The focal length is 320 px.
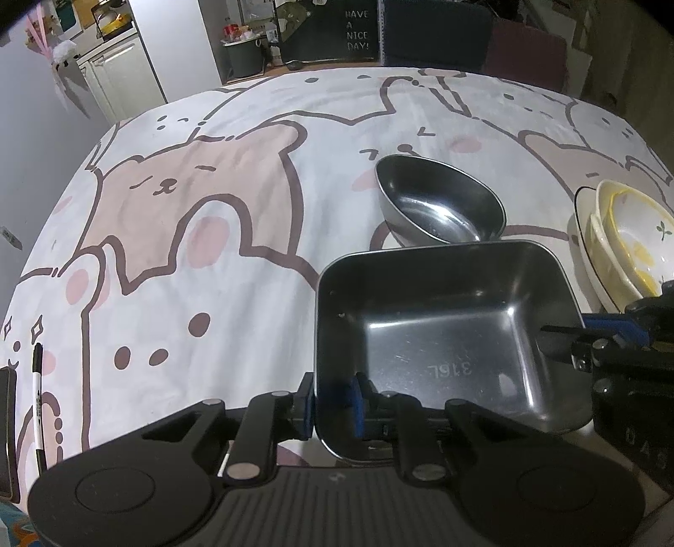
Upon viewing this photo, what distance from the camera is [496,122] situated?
13.71 inches

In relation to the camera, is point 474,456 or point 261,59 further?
point 261,59

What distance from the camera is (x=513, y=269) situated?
163 mm

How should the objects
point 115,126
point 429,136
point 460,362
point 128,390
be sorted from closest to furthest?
point 460,362, point 128,390, point 429,136, point 115,126

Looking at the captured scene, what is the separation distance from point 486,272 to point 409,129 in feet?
0.858

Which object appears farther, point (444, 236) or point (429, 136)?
point (429, 136)

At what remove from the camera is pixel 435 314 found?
0.183 metres

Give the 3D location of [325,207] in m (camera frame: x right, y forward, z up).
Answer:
(-0.011, 0.280, 0.092)

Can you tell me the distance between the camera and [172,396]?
20.7 centimetres

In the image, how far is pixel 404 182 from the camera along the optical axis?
0.856 feet

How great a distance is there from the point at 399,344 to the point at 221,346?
13.1 cm

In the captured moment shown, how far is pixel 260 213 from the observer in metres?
0.283

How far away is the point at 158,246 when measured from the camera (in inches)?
10.89

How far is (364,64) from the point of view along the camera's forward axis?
60.90 inches

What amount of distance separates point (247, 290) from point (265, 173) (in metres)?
0.147

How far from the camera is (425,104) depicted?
1.212 feet

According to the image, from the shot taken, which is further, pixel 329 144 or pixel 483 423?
pixel 329 144

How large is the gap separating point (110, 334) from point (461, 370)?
0.949 feet

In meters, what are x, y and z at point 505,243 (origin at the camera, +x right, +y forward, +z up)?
(0.094, 0.154, 0.035)

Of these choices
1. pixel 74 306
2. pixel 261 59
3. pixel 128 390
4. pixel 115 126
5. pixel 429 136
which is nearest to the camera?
pixel 128 390

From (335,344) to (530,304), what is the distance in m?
0.117

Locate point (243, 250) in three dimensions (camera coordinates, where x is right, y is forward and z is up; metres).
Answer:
(-0.081, 0.264, 0.049)

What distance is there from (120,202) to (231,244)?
21.1 centimetres
